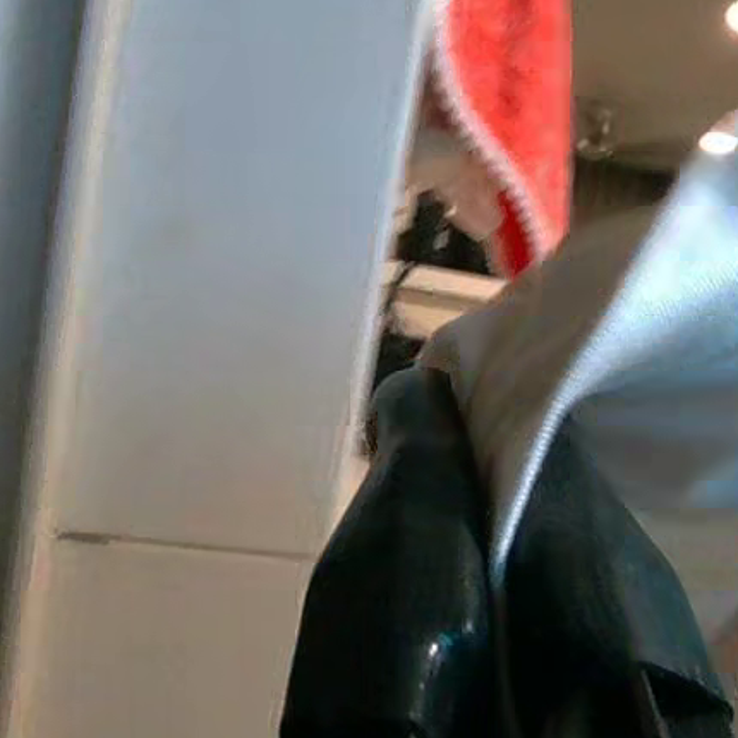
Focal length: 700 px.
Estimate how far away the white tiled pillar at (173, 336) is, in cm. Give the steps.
Actual size ≈ 14.0 cm
Endpoints: (51, 319), (364, 363)
Size in the image = √((364 − 51)² + (363 − 319)²) = 316 px
Distance from the camera = focal length × actual size ÷ size in the image = 700 × 14.0 ÷ 316 = 31.0 cm
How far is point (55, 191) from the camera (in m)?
0.299
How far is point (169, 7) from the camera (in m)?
0.301
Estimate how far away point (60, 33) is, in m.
0.294
